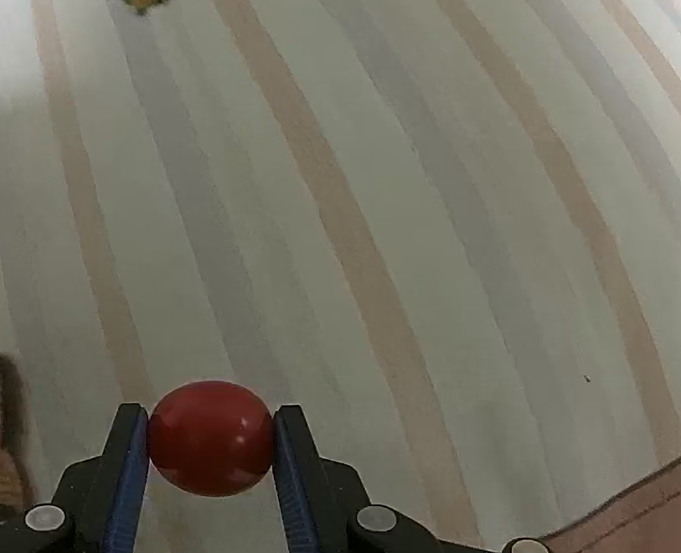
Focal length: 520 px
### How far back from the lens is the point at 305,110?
Approximately 181 millimetres

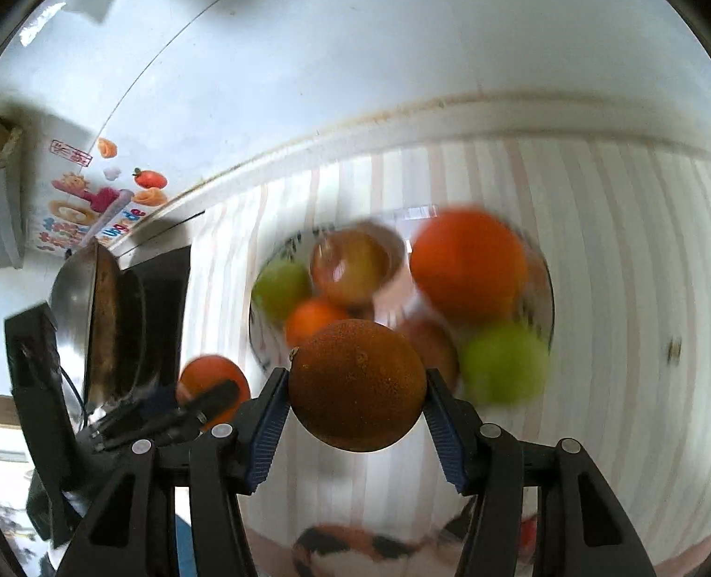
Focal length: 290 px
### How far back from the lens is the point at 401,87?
Approximately 212 millimetres

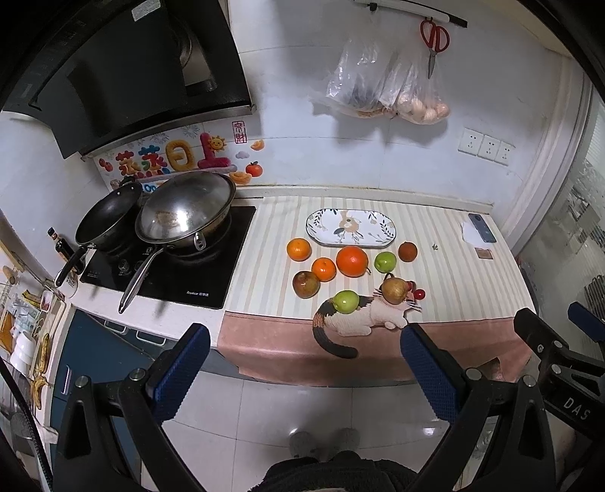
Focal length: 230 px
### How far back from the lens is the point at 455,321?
Approximately 496 millimetres

